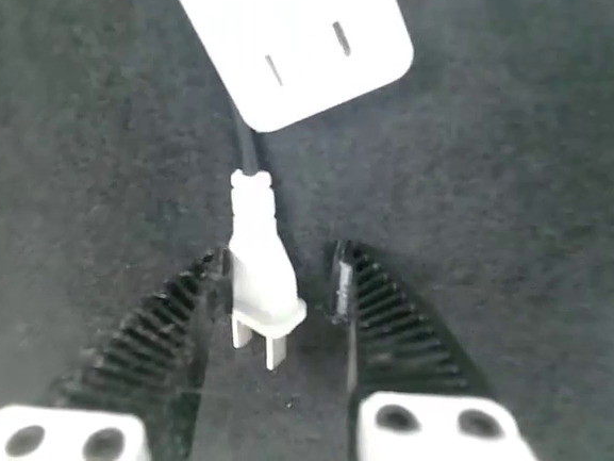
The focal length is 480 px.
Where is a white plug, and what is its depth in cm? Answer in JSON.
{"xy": [269, 309], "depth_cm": 12.3}
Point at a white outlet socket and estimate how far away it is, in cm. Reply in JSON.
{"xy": [300, 29], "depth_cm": 7.8}
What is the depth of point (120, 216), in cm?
12.7
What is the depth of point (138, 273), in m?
0.137
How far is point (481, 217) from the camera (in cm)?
11.3
